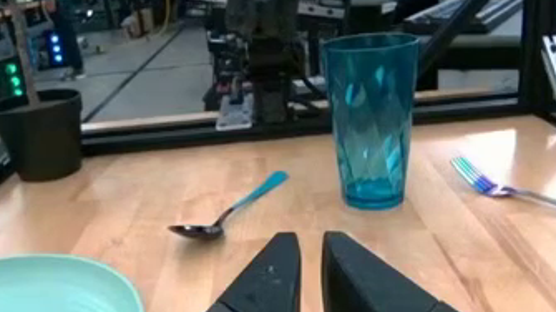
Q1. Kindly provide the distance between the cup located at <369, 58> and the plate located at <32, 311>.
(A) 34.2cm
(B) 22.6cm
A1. (A)

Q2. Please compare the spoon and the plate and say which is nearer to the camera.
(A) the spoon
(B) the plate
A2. (B)

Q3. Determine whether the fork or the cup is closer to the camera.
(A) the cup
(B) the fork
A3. (A)

